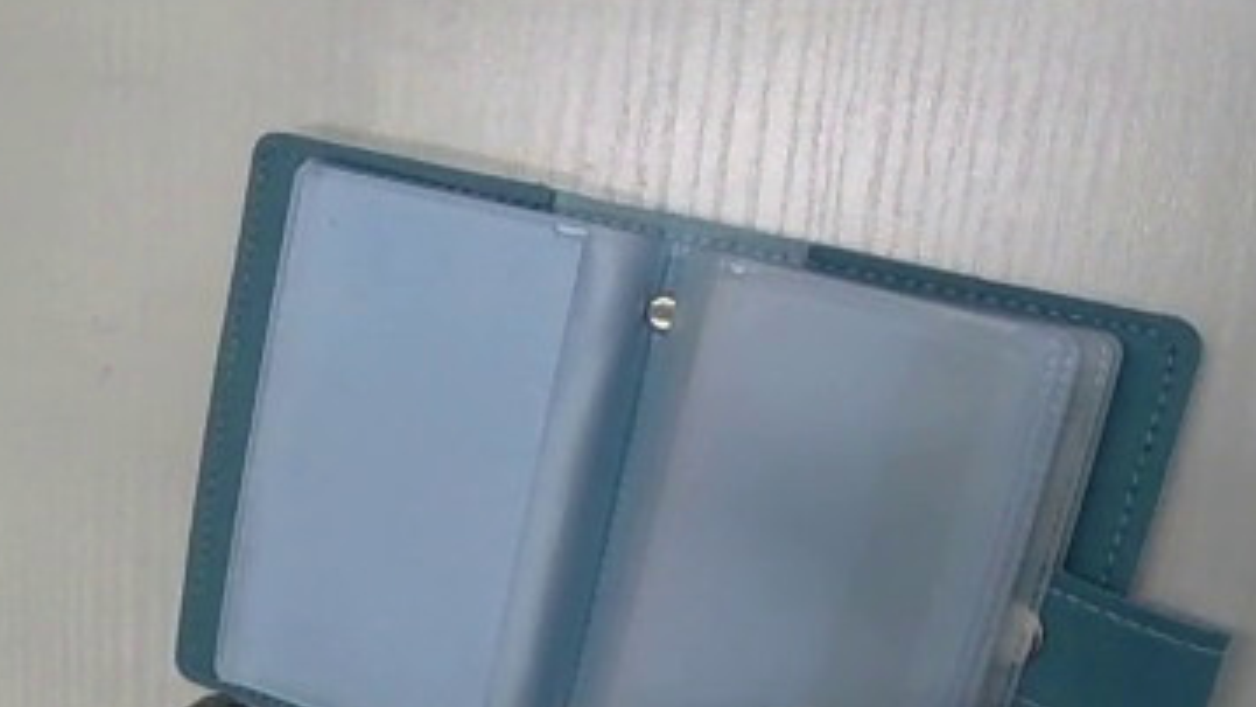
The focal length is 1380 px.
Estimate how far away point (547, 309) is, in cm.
22.1
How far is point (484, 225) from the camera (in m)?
0.22
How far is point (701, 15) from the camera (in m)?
0.22
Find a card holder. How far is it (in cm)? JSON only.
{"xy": [579, 481], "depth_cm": 22.2}
